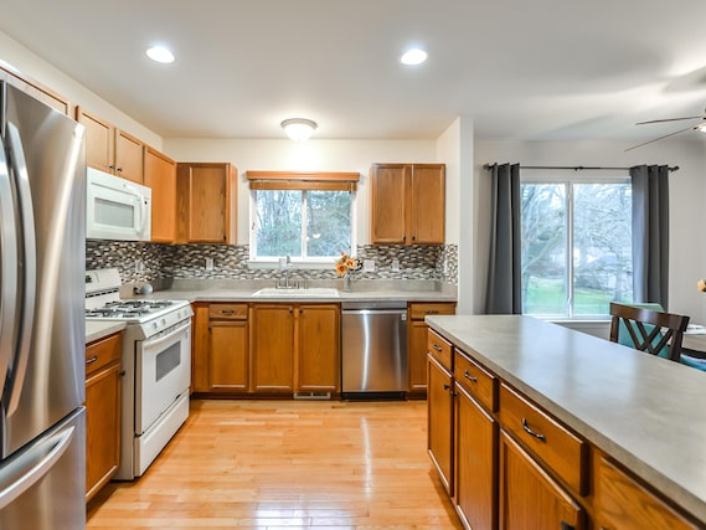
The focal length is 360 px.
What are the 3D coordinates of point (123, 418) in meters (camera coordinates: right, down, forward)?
(-1.31, 0.87, 1.98)

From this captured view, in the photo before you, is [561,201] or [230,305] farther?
[561,201]

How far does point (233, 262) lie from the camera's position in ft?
12.3

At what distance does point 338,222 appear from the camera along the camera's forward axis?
3.86m

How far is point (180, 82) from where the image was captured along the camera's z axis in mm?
2470

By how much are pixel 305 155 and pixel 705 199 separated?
4.29 m

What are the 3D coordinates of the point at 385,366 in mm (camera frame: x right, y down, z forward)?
(278, 902, 3181)

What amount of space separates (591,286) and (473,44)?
309cm

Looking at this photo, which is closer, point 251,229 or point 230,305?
point 230,305

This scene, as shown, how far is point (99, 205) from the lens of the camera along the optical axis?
2150 mm

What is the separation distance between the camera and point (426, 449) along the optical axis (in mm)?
2409

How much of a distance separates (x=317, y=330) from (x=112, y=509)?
5.84 ft

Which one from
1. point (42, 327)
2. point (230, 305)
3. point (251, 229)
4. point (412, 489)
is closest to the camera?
point (42, 327)

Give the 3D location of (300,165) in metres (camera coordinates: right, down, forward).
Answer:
(-0.56, -1.04, 3.74)

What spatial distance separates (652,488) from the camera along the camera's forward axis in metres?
0.69

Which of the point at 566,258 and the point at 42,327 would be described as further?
the point at 566,258

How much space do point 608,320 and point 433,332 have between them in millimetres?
2945

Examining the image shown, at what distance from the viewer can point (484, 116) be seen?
317 centimetres

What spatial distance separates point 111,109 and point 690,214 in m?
5.74

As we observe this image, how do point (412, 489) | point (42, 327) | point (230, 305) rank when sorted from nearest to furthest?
point (42, 327) → point (412, 489) → point (230, 305)

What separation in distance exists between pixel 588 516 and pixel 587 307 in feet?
12.3

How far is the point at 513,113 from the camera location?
3.12 meters

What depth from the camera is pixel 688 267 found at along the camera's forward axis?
3958mm
